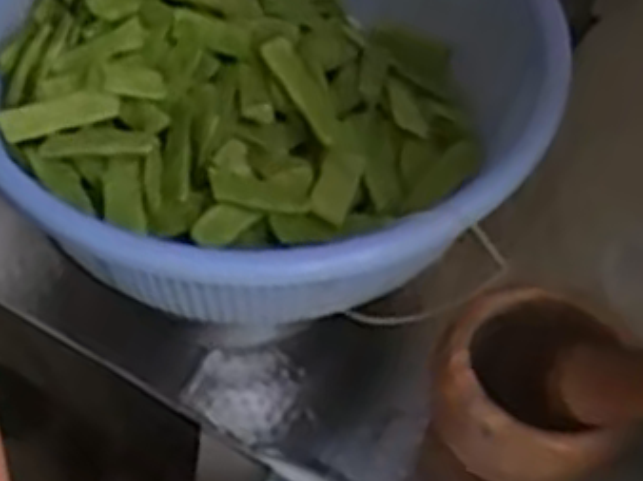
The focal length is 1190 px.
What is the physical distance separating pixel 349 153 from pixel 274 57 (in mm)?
67

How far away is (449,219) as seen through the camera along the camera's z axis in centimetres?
52.7

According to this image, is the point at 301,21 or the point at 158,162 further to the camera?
the point at 301,21

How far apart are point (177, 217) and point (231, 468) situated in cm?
15.9

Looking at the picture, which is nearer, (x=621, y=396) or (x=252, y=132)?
(x=621, y=396)

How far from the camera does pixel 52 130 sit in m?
0.61

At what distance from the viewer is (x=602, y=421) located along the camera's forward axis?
56.3 centimetres

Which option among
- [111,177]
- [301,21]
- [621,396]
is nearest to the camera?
[621,396]

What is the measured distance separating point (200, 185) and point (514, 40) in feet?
0.56

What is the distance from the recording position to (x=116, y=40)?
2.082 feet

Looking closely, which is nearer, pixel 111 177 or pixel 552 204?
pixel 111 177

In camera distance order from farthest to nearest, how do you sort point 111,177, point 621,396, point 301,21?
point 301,21, point 111,177, point 621,396

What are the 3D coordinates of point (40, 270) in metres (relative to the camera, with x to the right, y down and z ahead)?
(-0.167, 0.018, 0.700)

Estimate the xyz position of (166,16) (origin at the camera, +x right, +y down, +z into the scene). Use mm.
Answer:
(-84, -120, 641)

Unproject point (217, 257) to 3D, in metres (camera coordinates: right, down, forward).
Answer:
(-0.045, 0.007, 0.509)

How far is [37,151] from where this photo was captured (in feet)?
1.98

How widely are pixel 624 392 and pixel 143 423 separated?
11.81 inches

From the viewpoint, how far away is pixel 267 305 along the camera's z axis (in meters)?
0.55

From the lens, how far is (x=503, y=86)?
0.64 m

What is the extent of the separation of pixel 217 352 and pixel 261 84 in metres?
0.16

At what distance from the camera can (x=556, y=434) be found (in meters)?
0.56

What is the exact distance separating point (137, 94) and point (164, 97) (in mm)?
14

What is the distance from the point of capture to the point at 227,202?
0.59 meters
